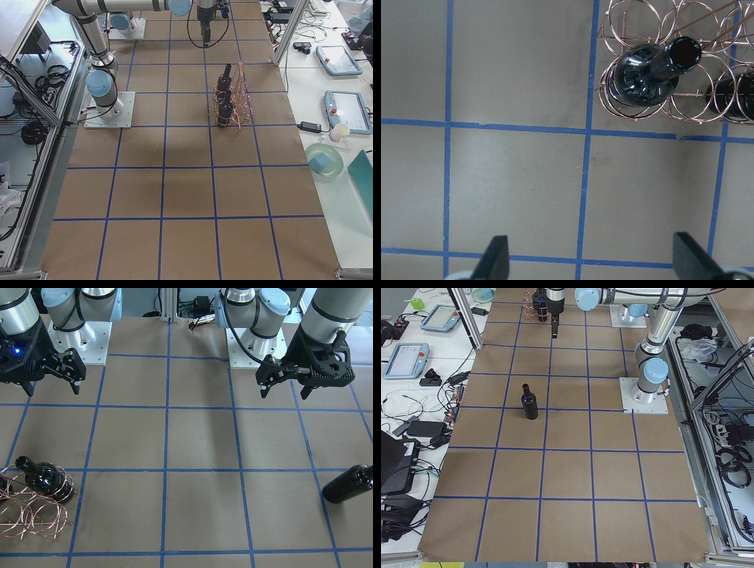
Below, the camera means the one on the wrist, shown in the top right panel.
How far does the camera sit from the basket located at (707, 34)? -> About 17.8 inches from the camera.
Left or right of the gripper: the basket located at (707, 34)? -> Should be right.
